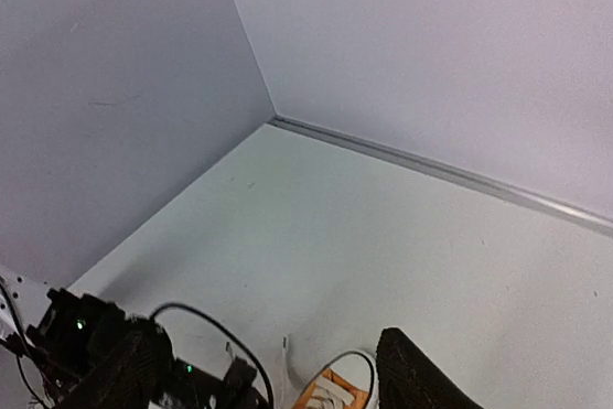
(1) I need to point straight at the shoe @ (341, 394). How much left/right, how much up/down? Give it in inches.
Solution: 3.4 inches right, 13.0 inches down
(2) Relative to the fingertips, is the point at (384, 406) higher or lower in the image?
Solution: lower
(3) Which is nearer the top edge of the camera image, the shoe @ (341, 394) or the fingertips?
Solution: the fingertips
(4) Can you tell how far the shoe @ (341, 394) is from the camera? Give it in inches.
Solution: 15.0 inches
